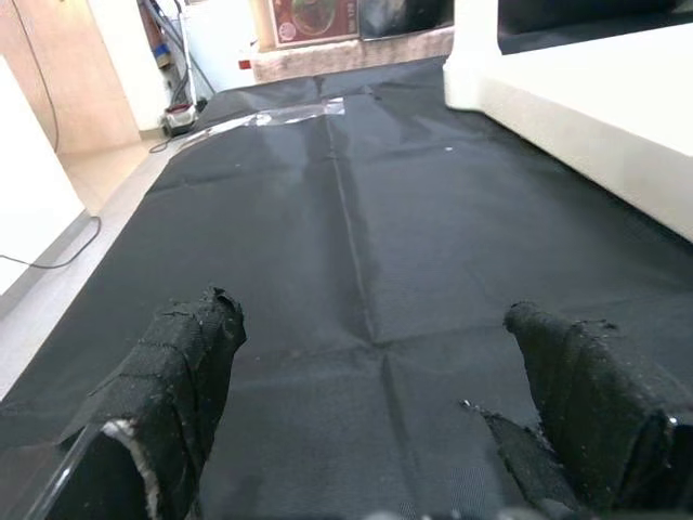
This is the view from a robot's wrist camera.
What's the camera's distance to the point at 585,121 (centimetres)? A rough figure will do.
Approx. 25 centimetres
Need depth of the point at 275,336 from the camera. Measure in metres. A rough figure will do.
Approx. 0.17 metres
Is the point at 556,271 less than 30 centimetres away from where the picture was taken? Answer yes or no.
Yes
